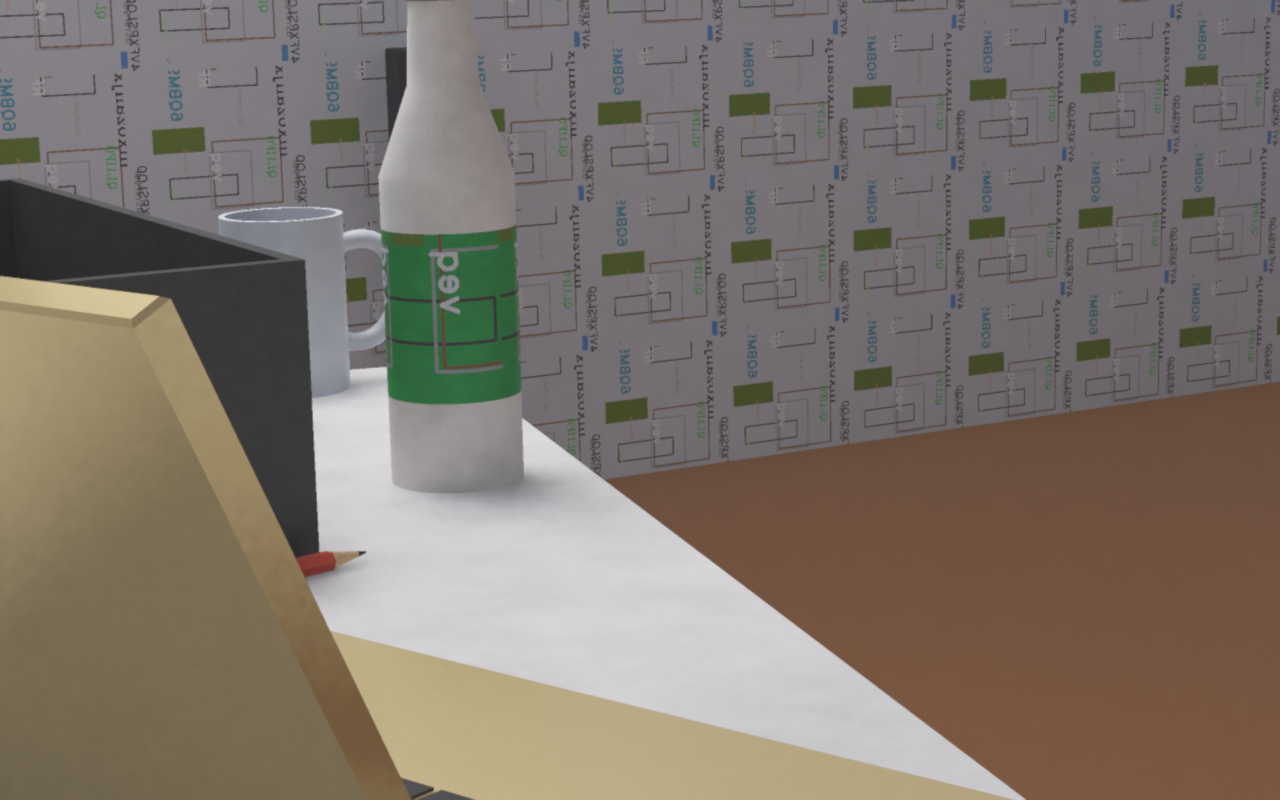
> What's the camera depth reading for the surface at (660, 755)?
(a) 44.0 centimetres (b) 28.7 centimetres (c) 67.7 centimetres (d) 18.6 centimetres
(c) 67.7 centimetres
> What's the camera depth reading for the surface at (54, 593)?
(a) 42.2 centimetres (b) 176.0 centimetres (c) 109.4 centimetres (d) 67.9 centimetres
(a) 42.2 centimetres
> What's the camera depth reading for the surface at (926, 146)?
(a) 2387.4 centimetres (b) 516.0 centimetres (c) 5135.1 centimetres (d) 1109.9 centimetres
(b) 516.0 centimetres
> What's the camera depth reading for the surface at (165, 447)?
(a) 150.7 centimetres (b) 74.3 centimetres (c) 36.6 centimetres (d) 305.7 centimetres
(c) 36.6 centimetres
> What's the camera depth reading for the surface at (273, 304)?
(a) 91.6 centimetres (b) 132.0 centimetres
(a) 91.6 centimetres
